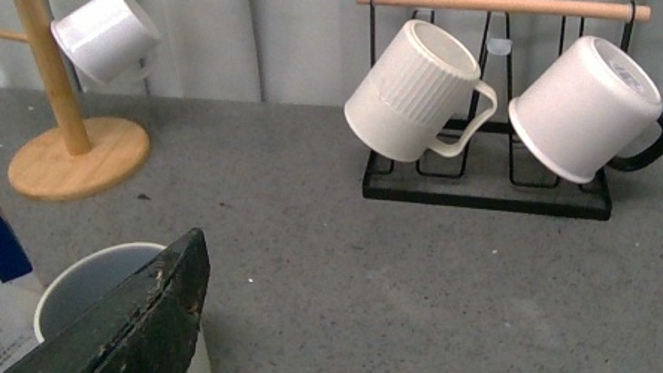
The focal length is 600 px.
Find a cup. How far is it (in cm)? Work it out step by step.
Position in the image: (426, 75)
Edges: (383, 156), (464, 48)
Size in the image = √((464 - 383)² + (156 - 48)²) = 135 px
Actual size ≈ 11.2 cm
Depth = focal length · actual size / size in the image = 600 · 11.2 / 135 = 49.8 cm
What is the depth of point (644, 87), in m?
0.464
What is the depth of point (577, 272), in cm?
47.1
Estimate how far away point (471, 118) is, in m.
0.534
